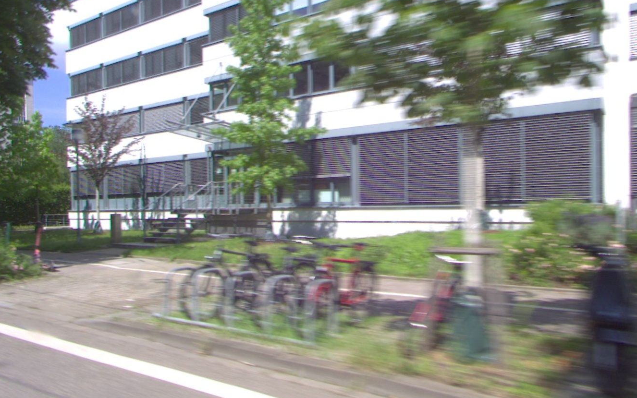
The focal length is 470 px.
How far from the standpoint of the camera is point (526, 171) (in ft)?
45.2

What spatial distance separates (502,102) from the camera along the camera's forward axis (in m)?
4.31

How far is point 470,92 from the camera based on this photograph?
447 centimetres

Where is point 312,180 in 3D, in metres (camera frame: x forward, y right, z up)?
(19.08, -0.21, 0.70)

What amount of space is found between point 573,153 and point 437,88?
407 inches

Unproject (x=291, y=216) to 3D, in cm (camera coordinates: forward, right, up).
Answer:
(1966, -106, -68)

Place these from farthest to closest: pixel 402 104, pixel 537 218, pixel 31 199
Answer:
1. pixel 31 199
2. pixel 537 218
3. pixel 402 104

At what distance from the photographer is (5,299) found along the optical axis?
8912 mm

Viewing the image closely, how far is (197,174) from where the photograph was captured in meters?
26.4

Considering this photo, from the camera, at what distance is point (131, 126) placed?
91.1ft

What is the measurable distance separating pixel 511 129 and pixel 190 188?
1405 cm

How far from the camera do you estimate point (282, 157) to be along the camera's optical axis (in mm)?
16988

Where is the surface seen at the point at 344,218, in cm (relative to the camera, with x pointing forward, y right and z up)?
(1802, 104, -72)

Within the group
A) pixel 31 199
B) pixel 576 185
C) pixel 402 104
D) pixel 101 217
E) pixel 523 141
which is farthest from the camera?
pixel 31 199

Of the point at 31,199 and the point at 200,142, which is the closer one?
the point at 200,142

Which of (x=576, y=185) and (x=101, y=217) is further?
(x=101, y=217)

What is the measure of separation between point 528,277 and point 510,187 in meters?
6.75

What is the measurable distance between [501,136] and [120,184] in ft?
78.5

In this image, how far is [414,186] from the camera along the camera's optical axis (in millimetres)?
16245

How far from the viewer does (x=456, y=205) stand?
1510 cm

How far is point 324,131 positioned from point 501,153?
6104 mm

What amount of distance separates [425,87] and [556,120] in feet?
34.7

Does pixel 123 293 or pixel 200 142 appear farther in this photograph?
pixel 200 142
